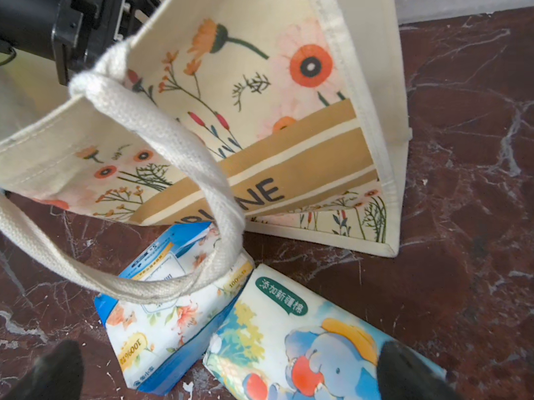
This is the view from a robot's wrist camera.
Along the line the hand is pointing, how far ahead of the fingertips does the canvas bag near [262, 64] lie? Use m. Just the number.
0.122
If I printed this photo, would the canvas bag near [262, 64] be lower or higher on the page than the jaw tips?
higher
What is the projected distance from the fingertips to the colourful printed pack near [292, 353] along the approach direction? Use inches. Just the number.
3.6
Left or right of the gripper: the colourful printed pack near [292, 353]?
right
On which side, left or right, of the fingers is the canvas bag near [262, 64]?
right
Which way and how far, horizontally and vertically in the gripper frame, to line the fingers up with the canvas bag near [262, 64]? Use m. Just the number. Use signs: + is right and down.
(0.018, -0.052)
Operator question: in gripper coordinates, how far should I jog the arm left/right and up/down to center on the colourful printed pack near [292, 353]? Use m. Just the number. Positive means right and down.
(0.045, 0.127)
